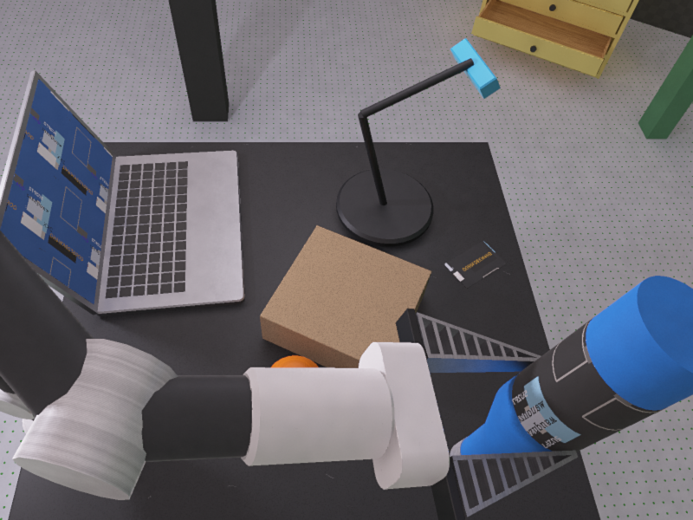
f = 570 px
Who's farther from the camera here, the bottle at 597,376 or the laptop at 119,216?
the laptop

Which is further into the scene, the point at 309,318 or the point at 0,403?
the point at 309,318

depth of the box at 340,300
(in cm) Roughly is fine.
78 centimeters

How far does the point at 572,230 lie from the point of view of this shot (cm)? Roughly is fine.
204 centimeters

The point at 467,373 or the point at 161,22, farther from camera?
the point at 161,22

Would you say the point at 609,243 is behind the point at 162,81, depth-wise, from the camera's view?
no

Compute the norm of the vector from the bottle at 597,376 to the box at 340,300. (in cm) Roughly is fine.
49 centimeters

